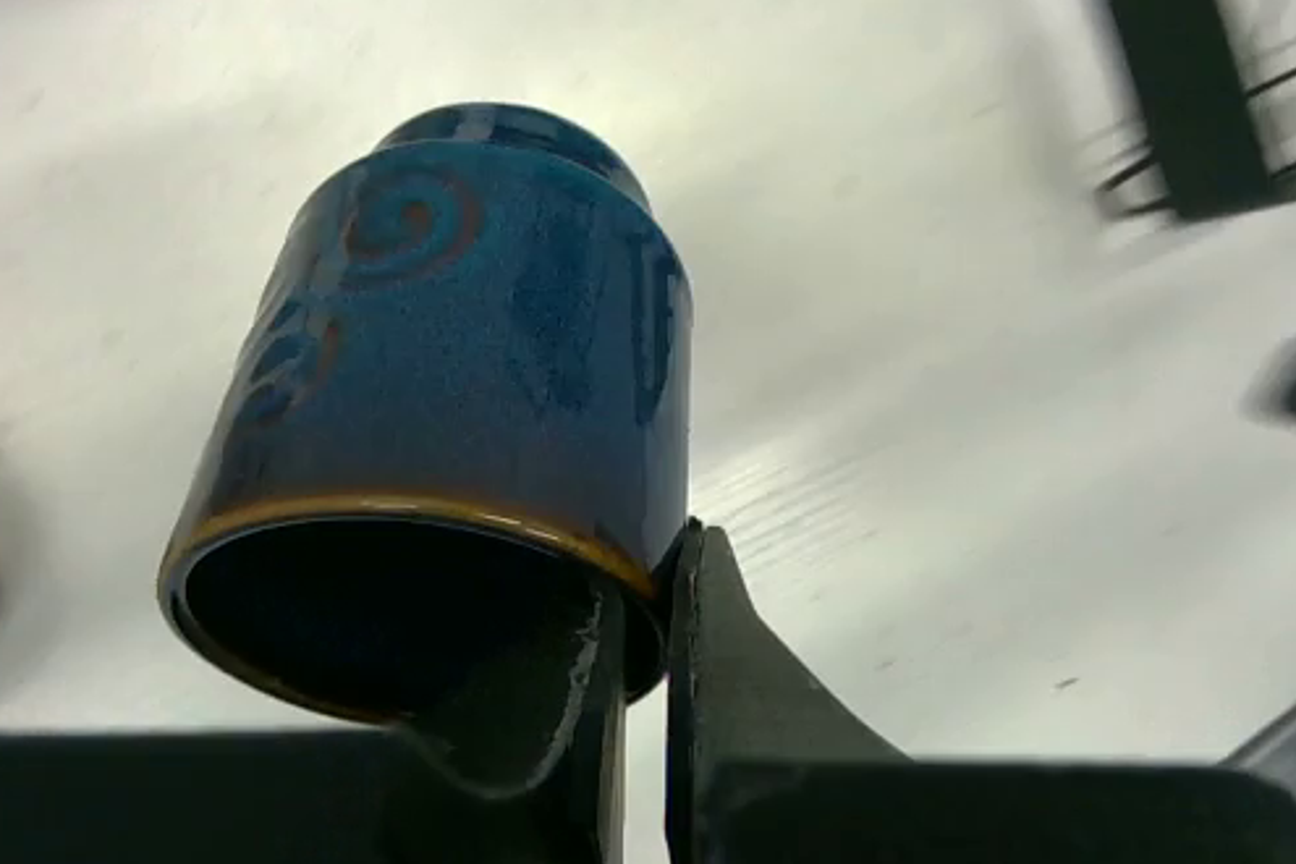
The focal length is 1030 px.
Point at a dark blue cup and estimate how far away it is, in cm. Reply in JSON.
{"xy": [446, 451], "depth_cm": 11.5}
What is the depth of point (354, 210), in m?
0.14
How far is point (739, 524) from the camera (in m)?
0.33
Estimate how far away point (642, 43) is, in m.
0.31
